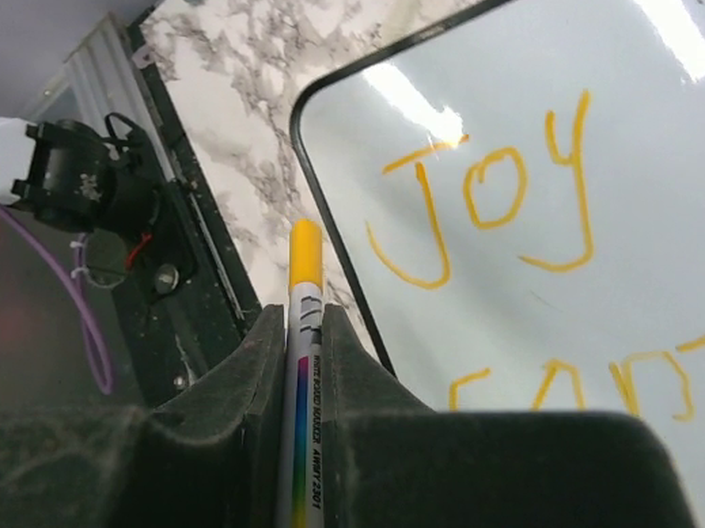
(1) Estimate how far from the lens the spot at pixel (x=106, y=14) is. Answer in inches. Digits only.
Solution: 25.8
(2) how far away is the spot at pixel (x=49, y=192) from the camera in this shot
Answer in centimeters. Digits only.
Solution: 42.0
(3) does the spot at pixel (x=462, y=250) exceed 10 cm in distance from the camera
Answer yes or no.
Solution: Yes
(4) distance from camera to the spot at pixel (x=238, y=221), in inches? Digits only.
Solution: 19.5
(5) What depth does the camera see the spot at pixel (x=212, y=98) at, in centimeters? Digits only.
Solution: 54.2
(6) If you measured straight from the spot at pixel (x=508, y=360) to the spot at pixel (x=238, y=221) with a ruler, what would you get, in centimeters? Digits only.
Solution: 30.4
